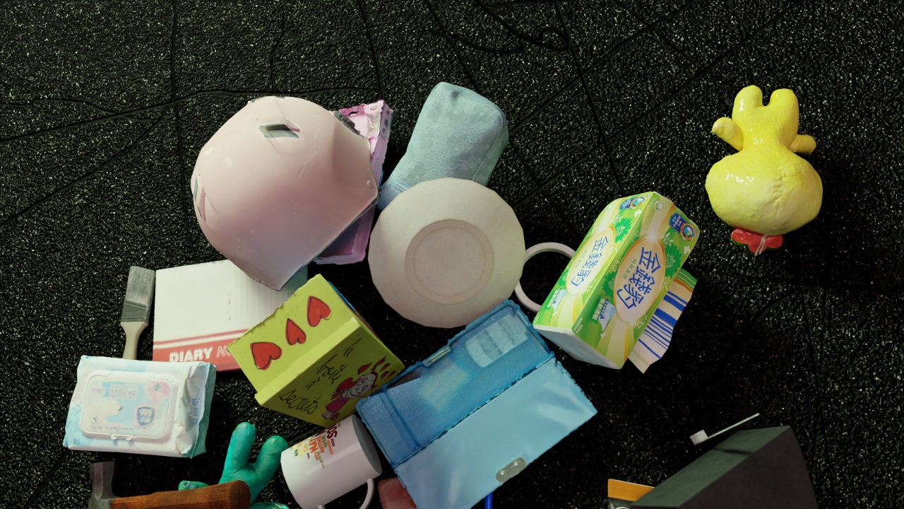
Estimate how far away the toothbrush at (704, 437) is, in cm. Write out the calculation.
Edge pixels: (692, 443), (757, 412)
True size across the line of sight: about 7.3 cm
Size in the image = sqrt((757 - 692)^2 + (443 - 412)^2) = 72 px
Focal length: about 650 px
Depth = focal length * true size / size in the image = 650 * 7.3 / 72 = 65.9 cm
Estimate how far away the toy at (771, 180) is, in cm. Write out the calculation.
Edge pixels: (757, 86), (757, 254)
True size across the line of sight: about 20.4 cm
Size in the image = 254 - 86 = 168 px
Depth = focal length * true size / size in the image = 650 * 20.4 / 168 = 78.9 cm
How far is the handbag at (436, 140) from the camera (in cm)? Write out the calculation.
Edge pixels: (447, 82), (381, 209)
True size across the line of sight: about 18.0 cm
Size in the image = sqrt((447 - 381)^2 + (209 - 82)^2) = 143 px
Depth = focal length * true size / size in the image = 650 * 18.0 / 143 = 81.8 cm
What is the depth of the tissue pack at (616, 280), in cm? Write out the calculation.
Edge pixels: (668, 199), (570, 355)
True size across the line of sight: about 21.4 cm
Size in the image = sqrt((668 - 570)^2 + (355 - 199)^2) = 184 px
Depth = focal length * true size / size in the image = 650 * 21.4 / 184 = 75.6 cm
